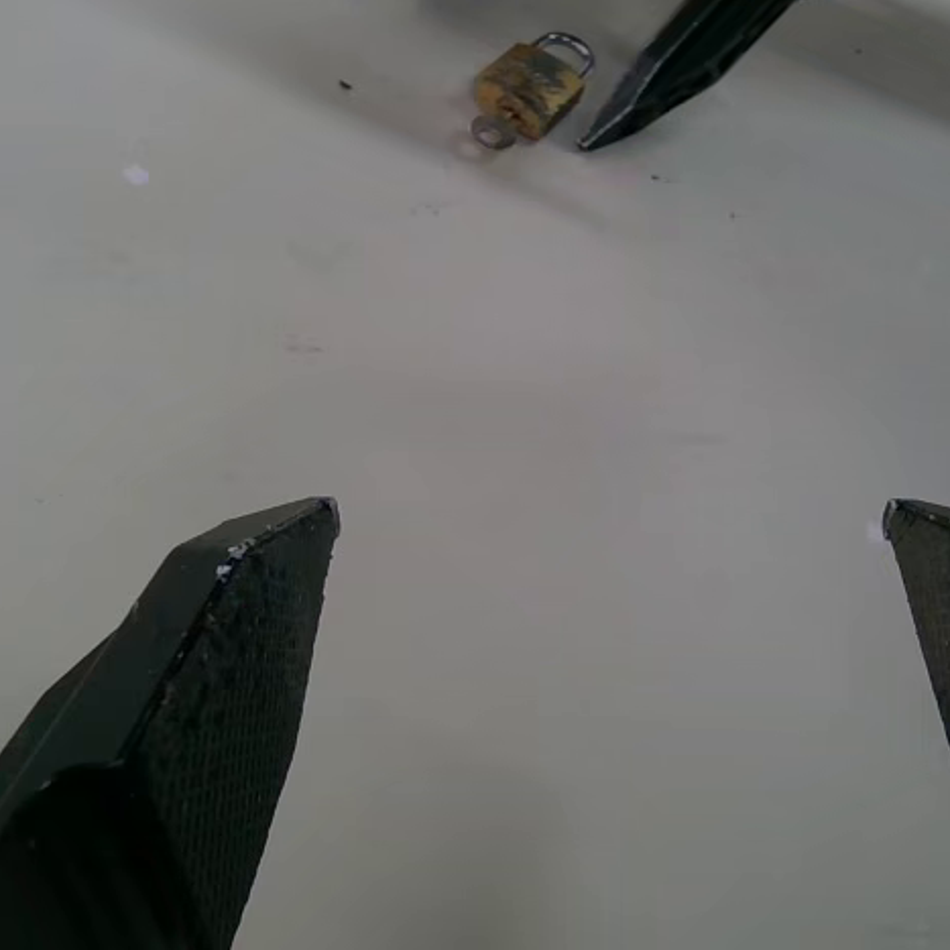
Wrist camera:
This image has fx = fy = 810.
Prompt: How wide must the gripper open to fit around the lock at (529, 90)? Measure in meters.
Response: About 0.02 meters

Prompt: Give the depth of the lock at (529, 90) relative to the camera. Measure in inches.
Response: About 8 inches

